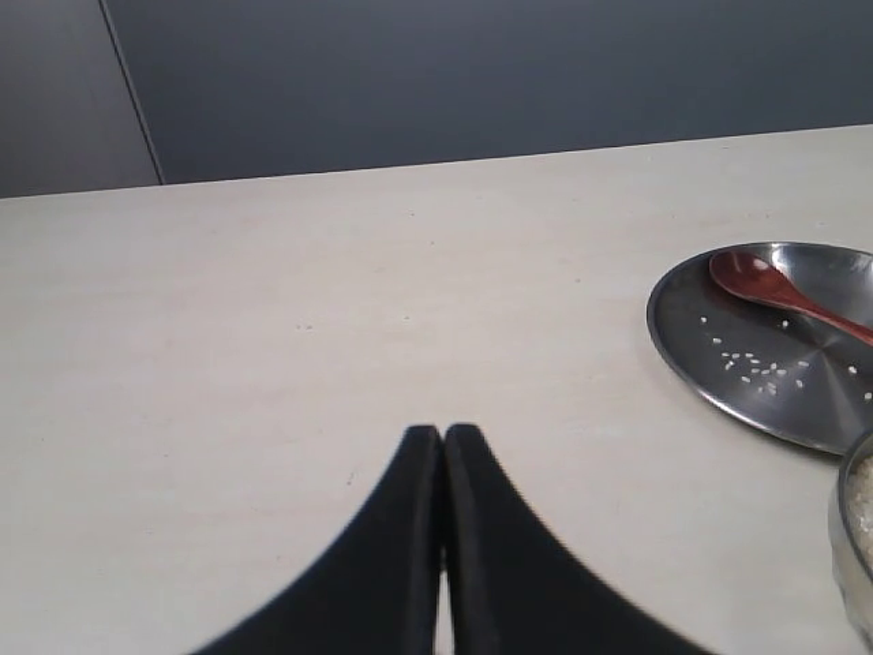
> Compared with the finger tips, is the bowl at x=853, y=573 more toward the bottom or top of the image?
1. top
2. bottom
2
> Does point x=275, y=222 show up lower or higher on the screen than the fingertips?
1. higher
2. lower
1
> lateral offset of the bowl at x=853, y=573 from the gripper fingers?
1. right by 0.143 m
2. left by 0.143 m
1
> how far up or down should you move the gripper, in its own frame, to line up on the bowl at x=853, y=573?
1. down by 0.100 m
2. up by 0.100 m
1
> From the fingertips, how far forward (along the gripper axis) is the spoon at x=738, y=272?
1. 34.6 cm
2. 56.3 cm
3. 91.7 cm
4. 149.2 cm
1
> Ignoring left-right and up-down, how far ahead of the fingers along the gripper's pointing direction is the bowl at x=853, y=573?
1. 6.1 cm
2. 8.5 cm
2
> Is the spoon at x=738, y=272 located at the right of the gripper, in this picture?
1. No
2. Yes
2
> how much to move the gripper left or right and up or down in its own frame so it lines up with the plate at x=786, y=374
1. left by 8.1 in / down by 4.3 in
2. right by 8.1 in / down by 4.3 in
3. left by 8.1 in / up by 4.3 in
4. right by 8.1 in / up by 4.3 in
2
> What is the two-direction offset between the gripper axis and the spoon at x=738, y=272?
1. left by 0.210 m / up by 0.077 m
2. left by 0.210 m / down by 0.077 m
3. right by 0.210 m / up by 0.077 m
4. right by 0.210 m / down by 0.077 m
4
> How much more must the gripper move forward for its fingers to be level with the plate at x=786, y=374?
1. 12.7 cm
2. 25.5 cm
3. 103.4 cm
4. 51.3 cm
2
